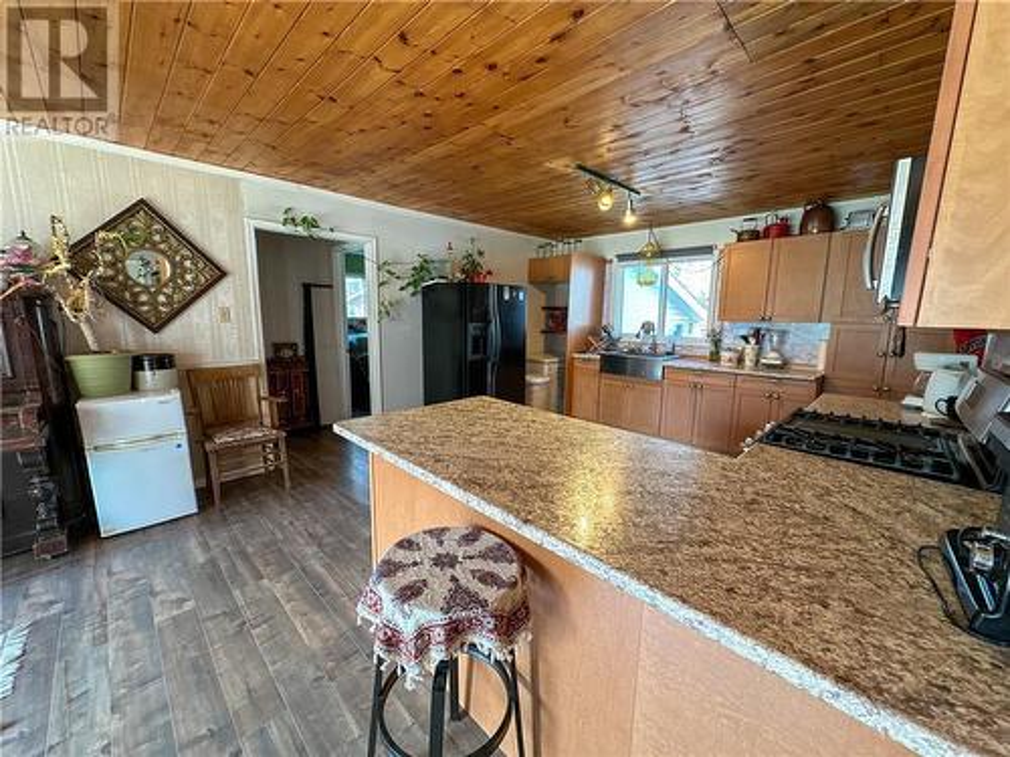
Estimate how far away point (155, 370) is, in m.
2.698
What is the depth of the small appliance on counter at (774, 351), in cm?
390.0
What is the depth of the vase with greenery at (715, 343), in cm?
419.5
